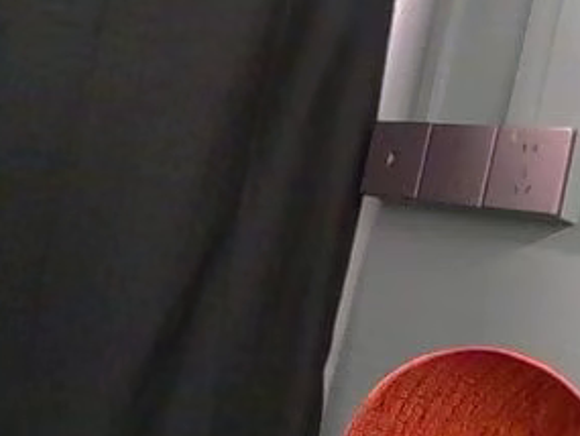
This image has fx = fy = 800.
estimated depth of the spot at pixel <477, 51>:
865 millimetres.
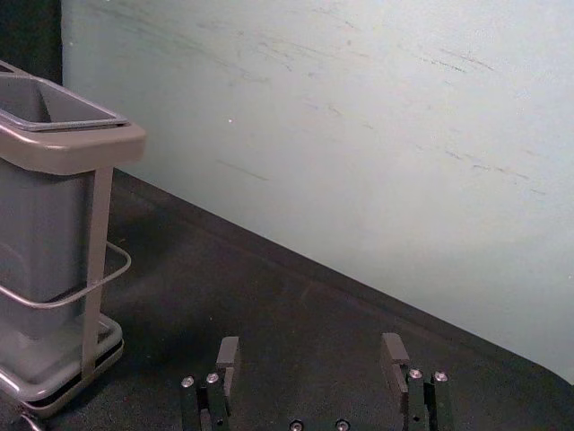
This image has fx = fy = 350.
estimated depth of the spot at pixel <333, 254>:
753 millimetres.
